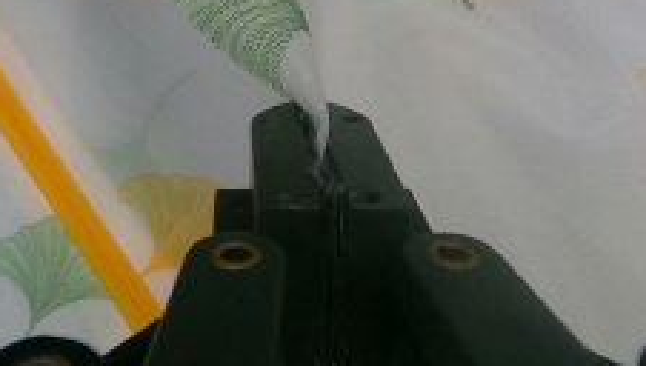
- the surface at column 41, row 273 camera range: 19 cm.
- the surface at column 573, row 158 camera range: 20 cm.
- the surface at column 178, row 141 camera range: 21 cm.
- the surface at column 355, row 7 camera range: 23 cm.
